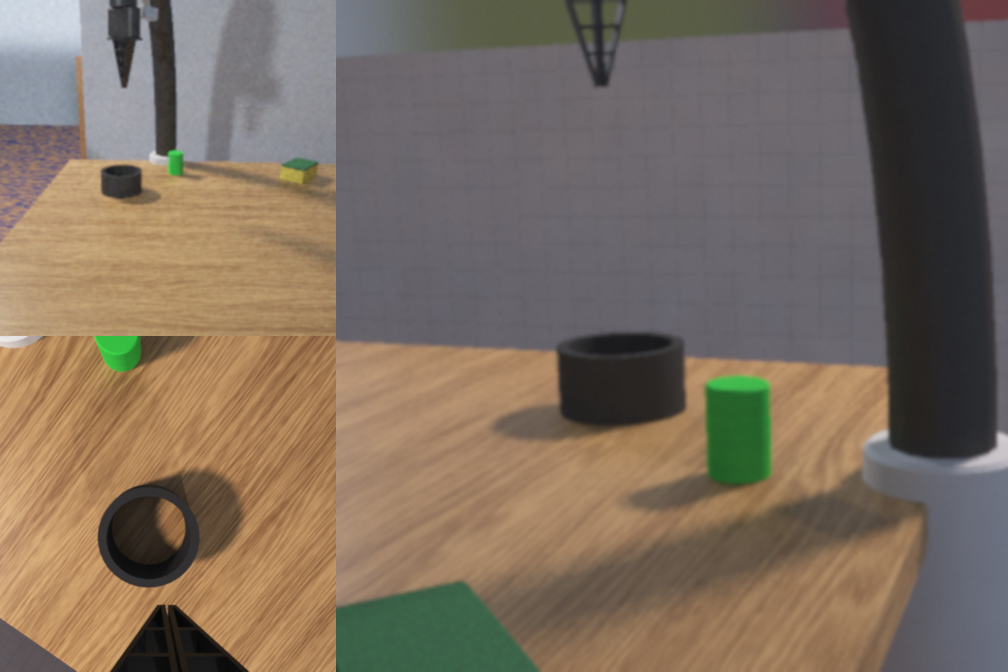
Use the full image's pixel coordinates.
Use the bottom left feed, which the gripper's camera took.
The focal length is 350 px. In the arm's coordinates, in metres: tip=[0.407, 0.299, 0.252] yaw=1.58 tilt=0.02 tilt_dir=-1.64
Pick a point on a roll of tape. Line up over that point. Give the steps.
Roll of tape: pixel (143, 571)
Going straight down, the gripper lands at: (155, 522)
Error right in the picture ≈ -0.010 m
Error up in the picture ≈ -0.045 m
Picture right, in the arm's axes = (cos(yaw), sin(yaw)) = (cos(1.58), sin(1.58)) = (-0.009, 1.000)
Picture up, in the arm's axes = (-sin(yaw), cos(yaw)) = (-1.000, -0.009)
Move = error right × picture right + error up × picture up = -0.010 × (-0.009, 1.000) + (-0.045) × (-1.000, -0.009) = (0.045, -0.010) m
Target = tip + move = (0.407, 0.299) + (0.045, -0.010) = (0.452, 0.289) m
Distance to move = √(0.045² + (-0.010)²) = 0.046 m
Lined up before the move (within 0.02 m)? 0.046 ≥ 0.02, so no
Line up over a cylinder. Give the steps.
Cylinder: pixel (120, 351)
Going straight down, the gripper lands at: (155, 522)
Error right in the picture ≈ -0.033 m
Error up in the picture ≈ 0.151 m
Picture right, in the arm's axes = (cos(yaw), sin(yaw)) = (cos(1.58), sin(1.58)) = (-0.009, 1.000)
Picture up, in the arm's axes = (-sin(yaw), cos(yaw)) = (-1.000, -0.009)
Move = error right × picture right + error up × picture up = -0.033 × (-0.009, 1.000) + 0.151 × (-1.000, -0.009) = (-0.151, -0.034) m
Target = tip + move = (0.407, 0.299) + (-0.151, -0.034) = (0.256, 0.265) m
Distance to move = √((-0.151)² + (-0.034)²) = 0.155 m
Lined up before the move (within 0.02 m)? 0.155 ≥ 0.02, so no
